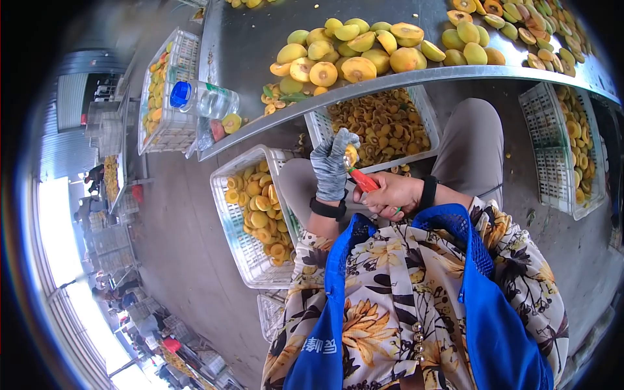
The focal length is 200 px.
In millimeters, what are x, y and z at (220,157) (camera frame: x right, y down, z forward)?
(-661, -262, 1042)

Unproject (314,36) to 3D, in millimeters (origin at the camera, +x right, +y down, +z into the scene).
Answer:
(-39, -392, 351)

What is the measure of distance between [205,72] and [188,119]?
0.186 meters

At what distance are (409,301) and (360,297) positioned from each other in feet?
0.197

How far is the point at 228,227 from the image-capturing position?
2.502 feet

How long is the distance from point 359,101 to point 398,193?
1.803ft

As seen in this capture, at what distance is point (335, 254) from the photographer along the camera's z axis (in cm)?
25.9

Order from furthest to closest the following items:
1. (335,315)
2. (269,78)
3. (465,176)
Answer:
1. (269,78)
2. (465,176)
3. (335,315)

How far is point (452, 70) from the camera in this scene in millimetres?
264

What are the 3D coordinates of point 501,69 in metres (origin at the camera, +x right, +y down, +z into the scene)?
(0.351, -0.272, 0.222)

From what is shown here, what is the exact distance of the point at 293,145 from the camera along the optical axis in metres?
0.880

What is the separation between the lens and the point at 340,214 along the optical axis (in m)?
0.368

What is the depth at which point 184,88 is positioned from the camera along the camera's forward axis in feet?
0.998

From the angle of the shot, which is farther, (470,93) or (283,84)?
(470,93)

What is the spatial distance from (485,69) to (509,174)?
0.593 m

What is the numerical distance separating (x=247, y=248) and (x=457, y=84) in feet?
3.726

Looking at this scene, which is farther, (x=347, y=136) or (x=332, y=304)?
(x=347, y=136)

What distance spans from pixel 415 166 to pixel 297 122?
1.726 feet

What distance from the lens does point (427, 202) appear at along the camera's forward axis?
29.3 cm

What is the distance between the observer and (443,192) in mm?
279

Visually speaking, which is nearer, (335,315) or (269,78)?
(335,315)

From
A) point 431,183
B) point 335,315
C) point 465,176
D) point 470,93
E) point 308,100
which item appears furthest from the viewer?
point 470,93

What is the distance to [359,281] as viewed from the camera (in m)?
0.269
